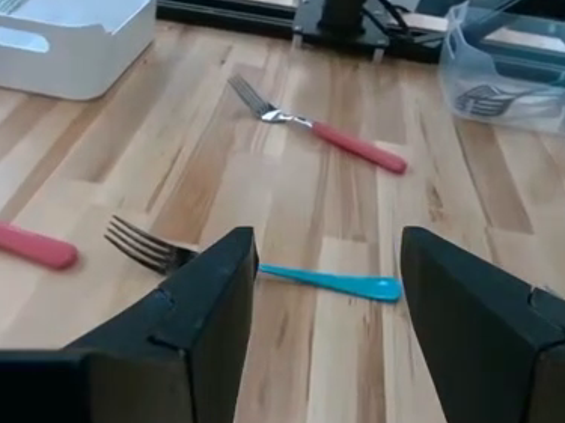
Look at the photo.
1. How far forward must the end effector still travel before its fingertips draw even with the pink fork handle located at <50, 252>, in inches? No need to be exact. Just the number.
7
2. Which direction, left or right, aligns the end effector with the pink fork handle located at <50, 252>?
left
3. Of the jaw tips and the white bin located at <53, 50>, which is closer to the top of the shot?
the white bin located at <53, 50>
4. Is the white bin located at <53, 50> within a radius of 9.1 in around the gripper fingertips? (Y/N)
N
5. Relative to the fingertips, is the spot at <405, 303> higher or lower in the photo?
lower
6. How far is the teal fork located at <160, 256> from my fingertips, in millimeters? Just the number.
243
